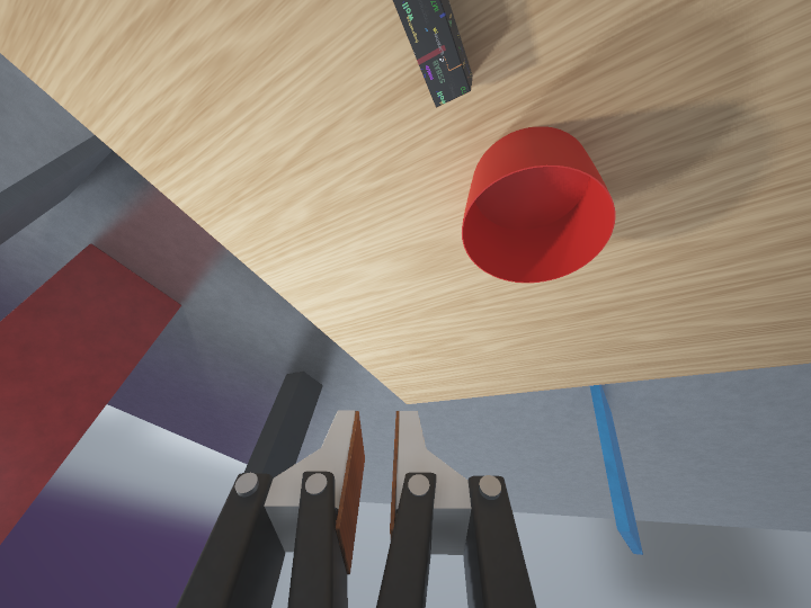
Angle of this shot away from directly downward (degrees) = 51
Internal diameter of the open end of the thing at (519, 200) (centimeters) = 13.5
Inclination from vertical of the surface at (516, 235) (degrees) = 6
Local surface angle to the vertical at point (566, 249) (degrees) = 4
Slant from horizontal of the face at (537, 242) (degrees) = 85
